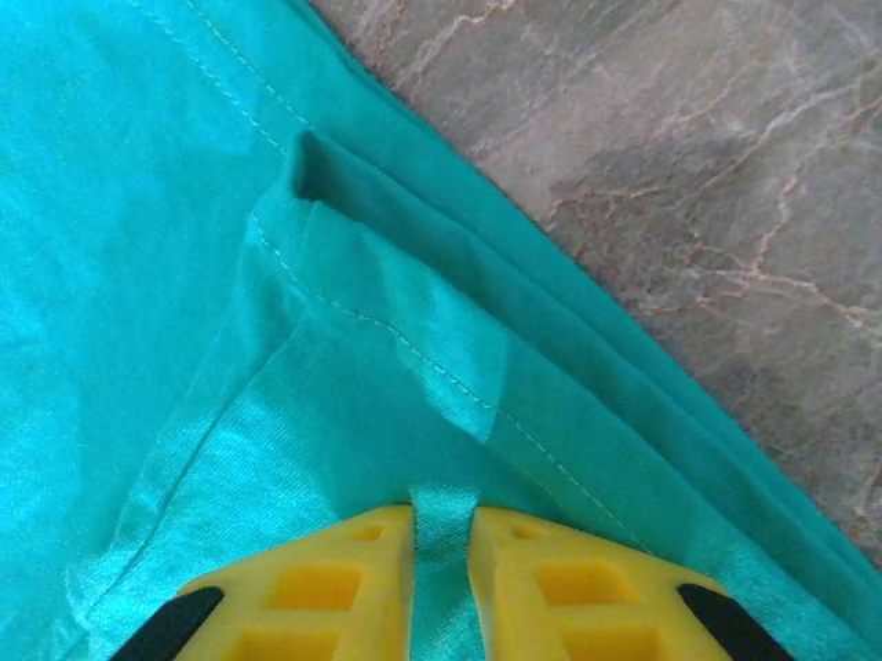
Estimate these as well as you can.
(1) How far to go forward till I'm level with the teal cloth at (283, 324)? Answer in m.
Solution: 0.012 m
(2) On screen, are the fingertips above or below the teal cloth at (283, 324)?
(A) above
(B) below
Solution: B
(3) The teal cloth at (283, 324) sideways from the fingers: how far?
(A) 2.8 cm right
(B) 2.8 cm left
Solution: B
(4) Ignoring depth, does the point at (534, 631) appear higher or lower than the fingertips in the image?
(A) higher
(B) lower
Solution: B
